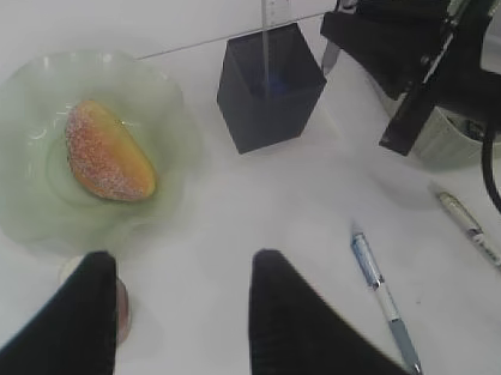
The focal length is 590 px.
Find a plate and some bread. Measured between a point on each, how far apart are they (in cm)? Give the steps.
Plate: pixel (18, 169), depth ≈ 58.9 cm
Bread: pixel (108, 163), depth ≈ 54.3 cm
Gap across the image ≈ 9.5 cm
Depth gap = 58.9 - 54.3 = 4.6 cm
Total distance = sqrt(gap across the image^2 + depth gap^2) = sqrt(9.5^2 + 4.6^2) = 10.6 cm
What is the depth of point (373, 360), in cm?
8.0
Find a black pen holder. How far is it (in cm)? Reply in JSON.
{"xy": [265, 107], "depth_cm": 53.8}
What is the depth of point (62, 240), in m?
0.548
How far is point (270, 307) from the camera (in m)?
0.098
